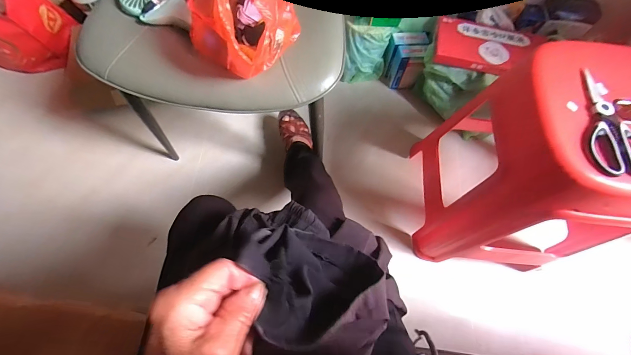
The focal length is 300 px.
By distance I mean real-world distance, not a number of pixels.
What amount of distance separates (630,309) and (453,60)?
2.882ft

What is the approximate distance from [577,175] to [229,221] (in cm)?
47.7

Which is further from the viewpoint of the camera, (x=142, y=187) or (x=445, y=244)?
(x=142, y=187)

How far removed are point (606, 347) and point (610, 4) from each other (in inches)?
38.37

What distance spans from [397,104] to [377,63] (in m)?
0.15

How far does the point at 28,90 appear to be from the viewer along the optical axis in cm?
94.9

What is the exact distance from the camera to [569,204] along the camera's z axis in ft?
1.51

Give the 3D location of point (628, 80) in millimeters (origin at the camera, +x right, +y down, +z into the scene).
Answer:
(508, -157, 489)

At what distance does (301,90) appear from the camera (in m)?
0.51

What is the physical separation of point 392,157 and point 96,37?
0.75 metres

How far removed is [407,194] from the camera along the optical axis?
2.941 ft

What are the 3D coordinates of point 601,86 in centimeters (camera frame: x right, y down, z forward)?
(45.6, -14.5, 48.0)

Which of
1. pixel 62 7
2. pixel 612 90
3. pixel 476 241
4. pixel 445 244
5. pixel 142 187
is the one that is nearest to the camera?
pixel 612 90

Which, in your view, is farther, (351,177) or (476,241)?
(351,177)

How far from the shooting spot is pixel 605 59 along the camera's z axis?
0.49 metres

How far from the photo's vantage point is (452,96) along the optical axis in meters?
0.90

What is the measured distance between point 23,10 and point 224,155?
2.116 ft

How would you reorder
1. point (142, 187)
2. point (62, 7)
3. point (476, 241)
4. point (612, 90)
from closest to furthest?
point (612, 90), point (476, 241), point (142, 187), point (62, 7)

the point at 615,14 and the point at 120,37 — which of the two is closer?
the point at 120,37

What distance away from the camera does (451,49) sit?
0.81 m

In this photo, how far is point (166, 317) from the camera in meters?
0.17

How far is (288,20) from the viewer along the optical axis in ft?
1.64

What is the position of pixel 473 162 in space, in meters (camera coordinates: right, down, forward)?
(0.477, -0.046, 0.907)
